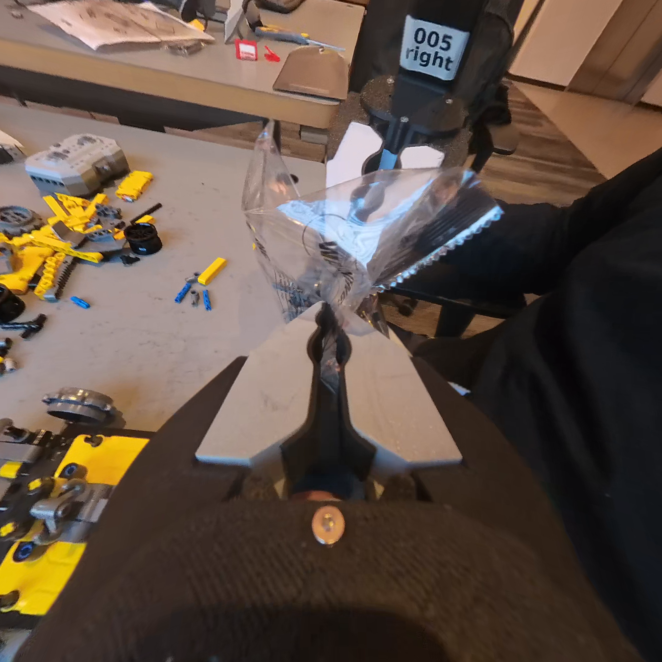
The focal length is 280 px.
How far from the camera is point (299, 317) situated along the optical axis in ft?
0.381

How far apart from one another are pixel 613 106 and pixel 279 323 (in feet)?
21.949

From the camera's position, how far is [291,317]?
0.157m

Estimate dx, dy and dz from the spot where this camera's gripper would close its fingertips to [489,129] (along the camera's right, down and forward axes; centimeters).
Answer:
(47.6, -59.2, 68.3)

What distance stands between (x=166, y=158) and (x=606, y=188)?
22.04 inches

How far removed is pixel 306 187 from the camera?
1.388 feet

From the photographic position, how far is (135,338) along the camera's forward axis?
24.0cm

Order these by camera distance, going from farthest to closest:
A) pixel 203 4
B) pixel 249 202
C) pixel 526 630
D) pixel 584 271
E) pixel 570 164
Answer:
pixel 570 164 → pixel 203 4 → pixel 584 271 → pixel 249 202 → pixel 526 630

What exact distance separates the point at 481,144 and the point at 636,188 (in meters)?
0.812

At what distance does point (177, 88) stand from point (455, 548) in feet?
1.961

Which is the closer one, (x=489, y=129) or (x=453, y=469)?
(x=453, y=469)

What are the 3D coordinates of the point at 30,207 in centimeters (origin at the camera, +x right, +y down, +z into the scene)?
(-34.3, -14.1, 31.7)

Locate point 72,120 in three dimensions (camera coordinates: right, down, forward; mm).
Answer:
(-413, -338, 445)

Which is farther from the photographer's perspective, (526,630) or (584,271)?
(584,271)

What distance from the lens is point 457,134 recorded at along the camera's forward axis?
18.4 centimetres

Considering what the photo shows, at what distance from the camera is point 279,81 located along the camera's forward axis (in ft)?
1.414

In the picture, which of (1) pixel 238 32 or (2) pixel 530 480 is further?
(1) pixel 238 32

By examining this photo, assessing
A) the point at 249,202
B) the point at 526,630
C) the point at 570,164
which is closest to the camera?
the point at 526,630

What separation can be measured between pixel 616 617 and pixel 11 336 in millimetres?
415

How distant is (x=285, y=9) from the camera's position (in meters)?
0.794

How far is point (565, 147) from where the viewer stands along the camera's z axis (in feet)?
9.339

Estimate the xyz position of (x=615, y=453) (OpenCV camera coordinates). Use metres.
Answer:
(0.141, 0.061, 0.138)

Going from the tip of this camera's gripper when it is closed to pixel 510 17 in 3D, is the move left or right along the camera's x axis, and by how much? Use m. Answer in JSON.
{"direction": "right", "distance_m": 0.536}

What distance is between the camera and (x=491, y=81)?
686 millimetres

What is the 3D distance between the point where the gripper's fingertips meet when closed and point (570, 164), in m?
3.619

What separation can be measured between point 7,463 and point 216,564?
0.636 ft

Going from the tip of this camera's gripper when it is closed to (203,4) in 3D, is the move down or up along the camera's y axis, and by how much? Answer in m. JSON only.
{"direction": "up", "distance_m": 0.615}
